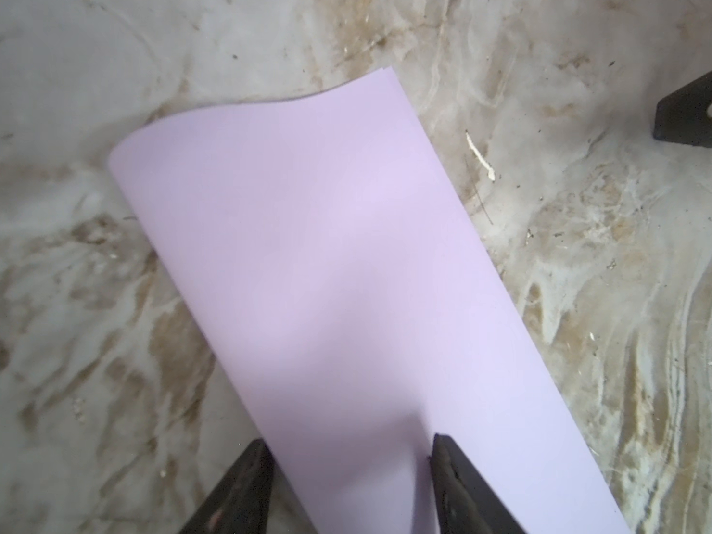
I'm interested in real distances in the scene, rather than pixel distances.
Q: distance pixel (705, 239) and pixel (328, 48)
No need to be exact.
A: Approximately 17 cm
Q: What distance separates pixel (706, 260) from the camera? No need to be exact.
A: Approximately 14 cm
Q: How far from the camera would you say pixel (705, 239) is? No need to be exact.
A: Approximately 14 cm
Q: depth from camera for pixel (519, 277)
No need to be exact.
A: Approximately 12 cm
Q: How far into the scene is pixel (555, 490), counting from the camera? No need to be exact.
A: Approximately 12 cm
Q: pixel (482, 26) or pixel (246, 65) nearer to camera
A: Pixel (246, 65)
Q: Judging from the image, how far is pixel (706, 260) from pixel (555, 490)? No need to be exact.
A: Approximately 12 cm
